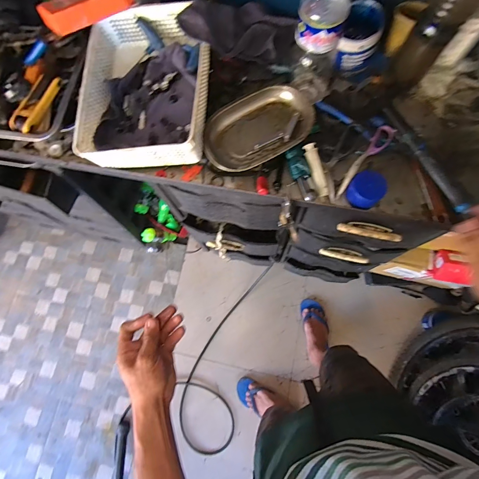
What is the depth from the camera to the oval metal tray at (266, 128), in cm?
60.4
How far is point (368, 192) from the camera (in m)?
0.554
